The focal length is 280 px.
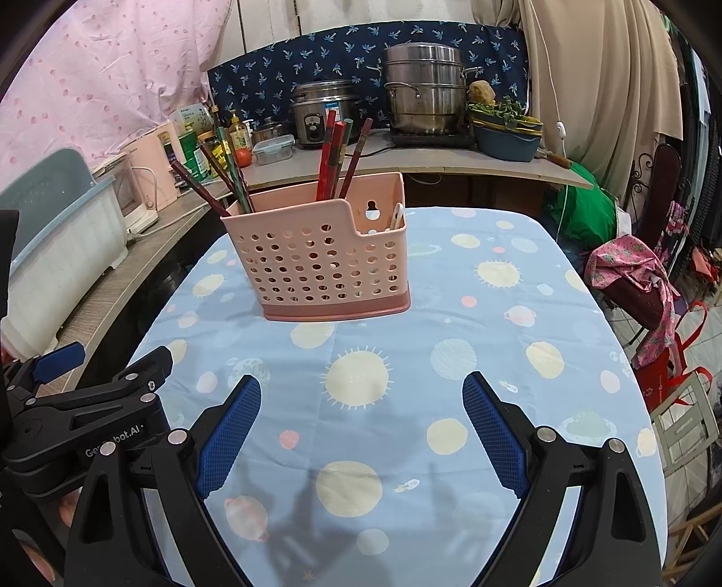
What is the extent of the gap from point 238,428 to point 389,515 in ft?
0.52

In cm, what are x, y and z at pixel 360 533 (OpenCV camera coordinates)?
(-0.2, 17.7, 16.2)

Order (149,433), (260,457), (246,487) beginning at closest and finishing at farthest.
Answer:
(149,433)
(246,487)
(260,457)

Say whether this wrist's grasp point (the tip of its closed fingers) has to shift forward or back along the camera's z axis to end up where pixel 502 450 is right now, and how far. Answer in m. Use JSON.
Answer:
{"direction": "back", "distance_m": 0.057}

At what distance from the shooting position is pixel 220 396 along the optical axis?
267 millimetres

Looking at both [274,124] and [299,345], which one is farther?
[274,124]

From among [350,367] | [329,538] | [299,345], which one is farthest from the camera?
[299,345]

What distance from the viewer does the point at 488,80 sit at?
31.18 inches

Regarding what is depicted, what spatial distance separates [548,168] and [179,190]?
1.16 m

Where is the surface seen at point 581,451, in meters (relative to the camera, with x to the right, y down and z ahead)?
(0.068, 0.046, 0.057)

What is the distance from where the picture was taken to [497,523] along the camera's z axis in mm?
148

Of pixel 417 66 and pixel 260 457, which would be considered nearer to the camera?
pixel 260 457

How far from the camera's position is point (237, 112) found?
102.8 centimetres

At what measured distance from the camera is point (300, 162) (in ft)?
2.60

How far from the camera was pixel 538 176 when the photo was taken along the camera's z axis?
0.61m

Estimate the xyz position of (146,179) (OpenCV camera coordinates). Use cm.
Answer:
(-60.5, -34.8, 54.8)

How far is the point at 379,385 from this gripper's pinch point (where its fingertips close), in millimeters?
138

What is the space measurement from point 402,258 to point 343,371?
0.423 ft

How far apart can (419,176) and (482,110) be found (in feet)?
0.98

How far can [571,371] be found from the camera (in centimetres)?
22.9

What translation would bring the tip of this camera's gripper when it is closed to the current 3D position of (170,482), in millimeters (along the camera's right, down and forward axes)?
(-52, 10, -80)

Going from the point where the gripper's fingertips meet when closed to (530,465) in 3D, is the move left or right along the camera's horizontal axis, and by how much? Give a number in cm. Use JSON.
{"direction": "right", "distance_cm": 4.8}

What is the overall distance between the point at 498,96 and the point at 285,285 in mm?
1168

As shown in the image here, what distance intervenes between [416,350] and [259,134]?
114.3cm

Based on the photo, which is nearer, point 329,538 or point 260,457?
point 329,538

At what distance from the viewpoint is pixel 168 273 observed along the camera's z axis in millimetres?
595

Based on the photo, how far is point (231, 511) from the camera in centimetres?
17.5
